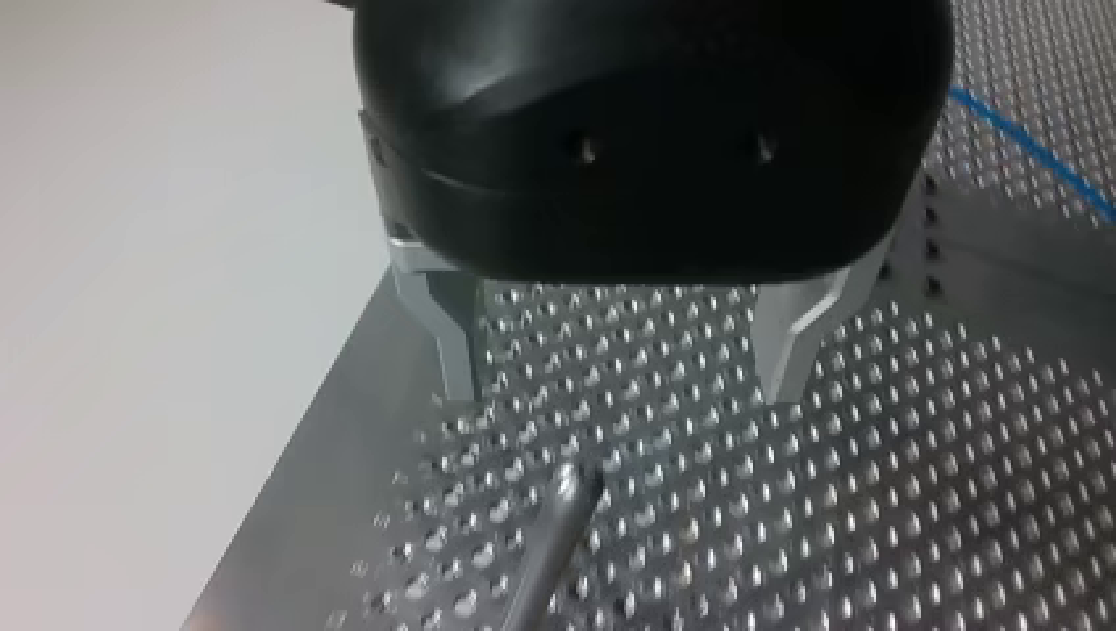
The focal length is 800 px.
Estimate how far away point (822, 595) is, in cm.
34.0
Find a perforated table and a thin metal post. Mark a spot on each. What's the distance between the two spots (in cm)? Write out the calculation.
Perforated table: at (922, 500), depth ≈ 37.8 cm
Thin metal post: at (551, 545), depth ≈ 19.5 cm
Offset in the image plane ≈ 17.3 cm
Depth offset = 37.8 - 19.5 = 18.3 cm
Straight-line distance = √(offset in the image plane² + depth offset²) = √(17.3² + 18.3²) = 25.2 cm
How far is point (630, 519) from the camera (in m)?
0.34
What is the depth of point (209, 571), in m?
0.30
